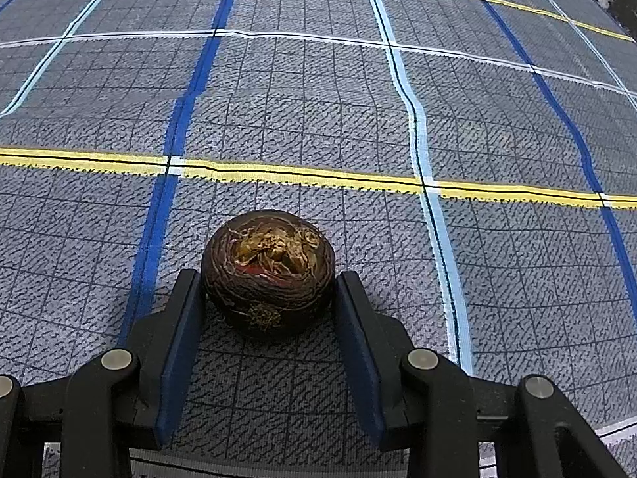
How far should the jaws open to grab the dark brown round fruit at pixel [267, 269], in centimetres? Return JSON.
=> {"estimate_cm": 3.6}
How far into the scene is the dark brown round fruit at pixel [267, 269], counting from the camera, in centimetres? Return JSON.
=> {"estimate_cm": 10.7}
